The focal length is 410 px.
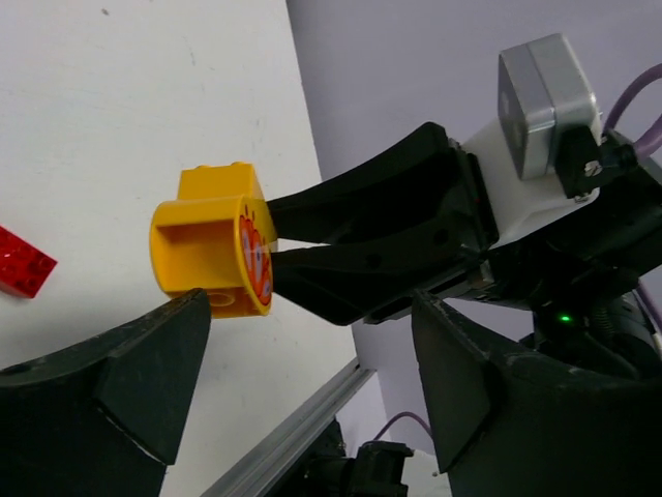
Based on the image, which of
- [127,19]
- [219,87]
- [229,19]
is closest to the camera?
[127,19]

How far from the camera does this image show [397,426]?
79.9 cm

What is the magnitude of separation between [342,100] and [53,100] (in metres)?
0.522

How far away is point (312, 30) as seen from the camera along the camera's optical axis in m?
0.763

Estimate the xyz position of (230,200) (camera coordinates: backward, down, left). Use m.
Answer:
(-0.146, -0.019, 0.033)

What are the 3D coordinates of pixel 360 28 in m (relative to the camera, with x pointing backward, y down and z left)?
(-0.724, -0.402, -0.067)

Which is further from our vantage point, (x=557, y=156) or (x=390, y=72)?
(x=390, y=72)

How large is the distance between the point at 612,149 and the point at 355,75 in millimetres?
657

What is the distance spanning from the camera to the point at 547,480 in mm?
62

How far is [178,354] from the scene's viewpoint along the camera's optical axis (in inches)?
4.61

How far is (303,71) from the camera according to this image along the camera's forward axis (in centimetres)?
78.0

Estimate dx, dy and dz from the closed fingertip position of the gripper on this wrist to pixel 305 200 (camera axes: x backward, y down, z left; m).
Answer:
(-0.063, -0.044, 0.004)

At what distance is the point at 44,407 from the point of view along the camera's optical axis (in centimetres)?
6.2

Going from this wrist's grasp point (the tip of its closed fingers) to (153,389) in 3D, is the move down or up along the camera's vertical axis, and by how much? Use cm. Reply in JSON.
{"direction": "down", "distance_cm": 1.7}

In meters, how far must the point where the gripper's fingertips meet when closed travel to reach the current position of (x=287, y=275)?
0.059

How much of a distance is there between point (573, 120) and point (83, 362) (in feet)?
0.524

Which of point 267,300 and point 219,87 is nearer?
point 267,300

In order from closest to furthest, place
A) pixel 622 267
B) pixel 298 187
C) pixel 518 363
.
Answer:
pixel 518 363 → pixel 622 267 → pixel 298 187

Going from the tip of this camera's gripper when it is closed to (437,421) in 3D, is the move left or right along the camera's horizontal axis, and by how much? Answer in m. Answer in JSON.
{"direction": "right", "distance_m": 0.037}

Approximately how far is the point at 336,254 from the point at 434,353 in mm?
88

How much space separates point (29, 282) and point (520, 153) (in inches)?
12.15

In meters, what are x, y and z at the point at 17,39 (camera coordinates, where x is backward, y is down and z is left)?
(-0.312, -0.165, 0.237)

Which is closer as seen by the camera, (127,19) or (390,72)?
(127,19)

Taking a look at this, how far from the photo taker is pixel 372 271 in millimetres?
185

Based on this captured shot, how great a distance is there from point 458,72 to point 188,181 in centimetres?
62.8

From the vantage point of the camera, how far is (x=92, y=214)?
34.3 cm

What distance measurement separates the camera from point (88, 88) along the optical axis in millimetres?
357
